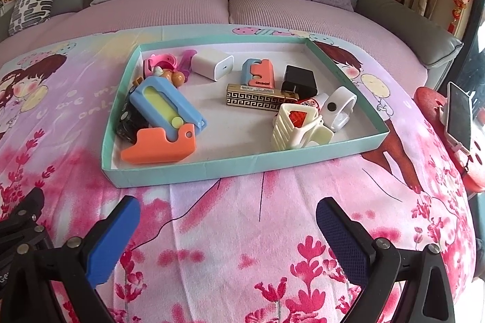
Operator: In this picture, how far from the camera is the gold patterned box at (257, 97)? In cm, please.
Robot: Around 22.7 cm.
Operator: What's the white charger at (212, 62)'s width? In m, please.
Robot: Around 0.055 m.
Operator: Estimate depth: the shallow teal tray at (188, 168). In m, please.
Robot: Around 0.159 m.
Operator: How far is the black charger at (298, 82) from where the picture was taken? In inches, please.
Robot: Around 8.9 in.
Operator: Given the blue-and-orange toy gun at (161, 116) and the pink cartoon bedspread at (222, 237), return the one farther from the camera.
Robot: The blue-and-orange toy gun.
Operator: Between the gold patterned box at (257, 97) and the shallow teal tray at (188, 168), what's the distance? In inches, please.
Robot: Around 4.5 in.
